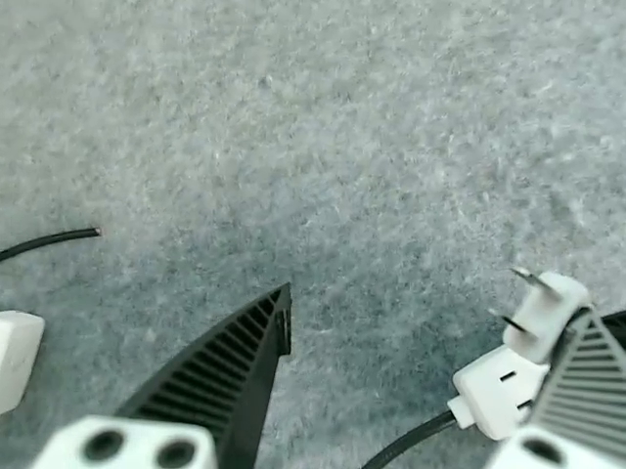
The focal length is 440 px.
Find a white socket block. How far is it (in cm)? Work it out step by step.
Pixel: (21, 327)
Edge pixels: (22, 313), (22, 398)
Size in the image = 398 − 313 = 85 px
Real size ≈ 4.5 cm
Distance = focal length × real size ÷ size in the image = 440 × 4.5 ÷ 85 = 23.3 cm
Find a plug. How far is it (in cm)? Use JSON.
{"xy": [499, 385], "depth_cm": 17.7}
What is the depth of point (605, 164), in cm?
20.8
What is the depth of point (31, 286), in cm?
24.4
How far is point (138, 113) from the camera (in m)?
0.260
